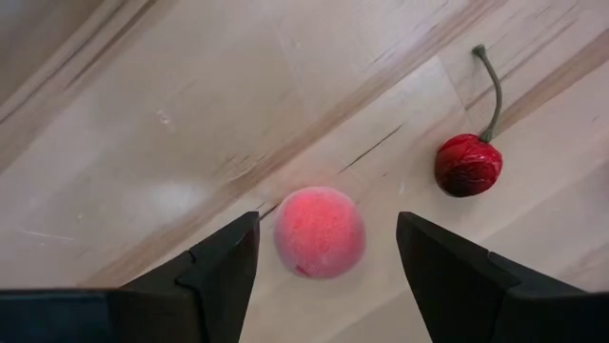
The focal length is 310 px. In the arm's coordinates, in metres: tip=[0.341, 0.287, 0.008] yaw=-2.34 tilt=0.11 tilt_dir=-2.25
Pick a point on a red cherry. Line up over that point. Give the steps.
Red cherry: at (468, 164)
Going straight down, the gripper lands at: (335, 228)
Offset right in the picture ~ 0.048 m
Offset up in the picture ~ 0.021 m
Picture right, in the arm's axes = (cos(yaw), sin(yaw)) = (cos(-2.34), sin(-2.34)) = (-0.696, -0.718)
Picture up, in the arm's axes = (-sin(yaw), cos(yaw)) = (0.718, -0.696)
Move = offset right * picture right + offset up * picture up = 0.048 * (-0.696, -0.718) + 0.021 * (0.718, -0.696) = (-0.018, -0.049) m
New position = tip + move = (0.341, 0.287) + (-0.018, -0.049) = (0.323, 0.238) m
Length of the move = sqrt((-0.018)**2 + (-0.049)**2) = 0.052 m
Lined up before the move (within 0.02 m)? 0.052 >= 0.02, so no
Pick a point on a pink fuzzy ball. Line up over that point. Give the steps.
Pink fuzzy ball: at (320, 233)
Going straight down, the gripper lands at: (335, 228)
Offset right in the picture ~ -0.006 m
Offset up in the picture ~ 0.002 m
Picture right, in the arm's axes = (cos(yaw), sin(yaw)) = (cos(-2.34), sin(-2.34)) = (-0.696, -0.718)
Picture up, in the arm's axes = (-sin(yaw), cos(yaw)) = (0.718, -0.696)
Move = offset right * picture right + offset up * picture up = -0.006 * (-0.696, -0.718) + 0.002 * (0.718, -0.696) = (0.006, 0.003) m
New position = tip + move = (0.341, 0.287) + (0.006, 0.003) = (0.347, 0.290) m
Length of the move = sqrt(0.006**2 + 0.003**2) = 0.007 m
Lined up before the move (within 0.02 m)? 0.007 < 0.02, so yes
